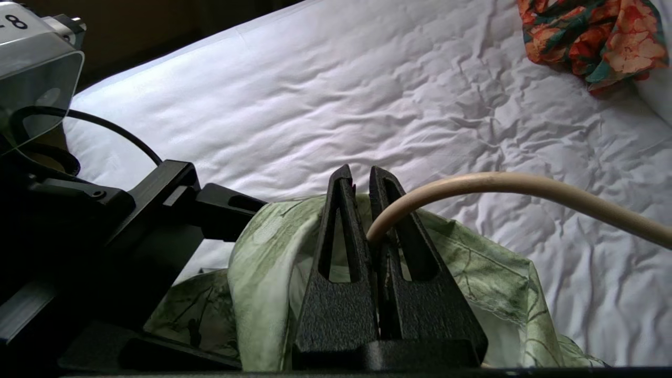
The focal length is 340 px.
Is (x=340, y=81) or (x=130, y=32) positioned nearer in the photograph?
(x=340, y=81)

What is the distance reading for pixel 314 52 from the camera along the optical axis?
0.703 metres

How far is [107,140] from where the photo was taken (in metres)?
0.609

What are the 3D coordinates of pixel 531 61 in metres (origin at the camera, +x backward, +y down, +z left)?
(-0.734, -0.282, -0.429)

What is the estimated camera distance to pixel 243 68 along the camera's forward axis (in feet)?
2.214

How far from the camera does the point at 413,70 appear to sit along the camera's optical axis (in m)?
0.703

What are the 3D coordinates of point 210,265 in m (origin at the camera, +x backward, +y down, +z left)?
(-0.526, 0.118, 0.196)

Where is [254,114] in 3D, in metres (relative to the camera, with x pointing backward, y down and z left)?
(-0.637, -0.142, 0.153)

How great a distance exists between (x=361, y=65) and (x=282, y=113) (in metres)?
0.200

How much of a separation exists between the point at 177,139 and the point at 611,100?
0.878 meters

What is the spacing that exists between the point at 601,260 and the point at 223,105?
0.716 meters

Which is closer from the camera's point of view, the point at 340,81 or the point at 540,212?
the point at 540,212

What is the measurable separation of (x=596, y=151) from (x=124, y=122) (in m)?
0.898

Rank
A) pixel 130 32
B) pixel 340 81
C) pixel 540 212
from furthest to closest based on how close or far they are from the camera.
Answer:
pixel 130 32 → pixel 340 81 → pixel 540 212

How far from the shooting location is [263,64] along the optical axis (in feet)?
2.236

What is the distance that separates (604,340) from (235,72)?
778 millimetres

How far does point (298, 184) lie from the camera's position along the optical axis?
0.588 metres

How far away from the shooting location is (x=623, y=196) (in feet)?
1.988

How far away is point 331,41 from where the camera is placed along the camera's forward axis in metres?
0.718

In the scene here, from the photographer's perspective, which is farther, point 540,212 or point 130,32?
point 130,32

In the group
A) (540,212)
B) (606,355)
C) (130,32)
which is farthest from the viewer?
(130,32)

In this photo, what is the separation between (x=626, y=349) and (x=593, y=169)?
1.021 feet

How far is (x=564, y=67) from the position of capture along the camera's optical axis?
28.55 inches
